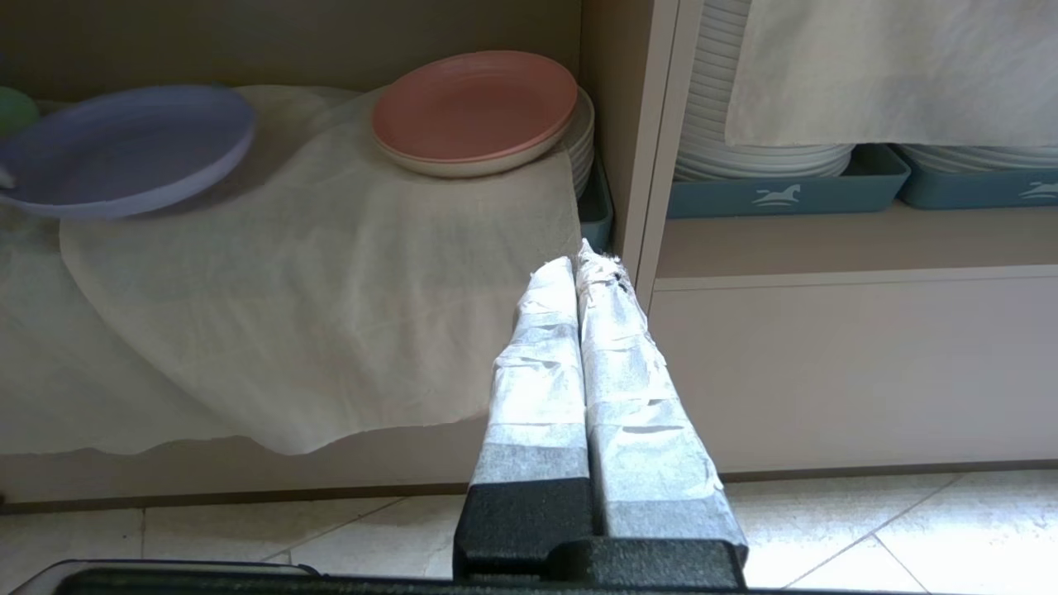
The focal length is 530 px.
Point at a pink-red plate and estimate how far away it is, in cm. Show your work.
Pixel: (475, 108)
Edges: (375, 110), (575, 104)
Apparent size = √((575 − 375)² + (110 − 104)²) = 200 px
True size ≈ 19.1 cm
Depth = focal length × true size / apparent size = 530 × 19.1 / 200 = 50.6 cm
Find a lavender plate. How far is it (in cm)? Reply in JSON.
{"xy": [137, 147], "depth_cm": 50.8}
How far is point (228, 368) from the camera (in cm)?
49.2
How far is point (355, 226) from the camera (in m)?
0.445
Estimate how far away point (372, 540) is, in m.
0.703
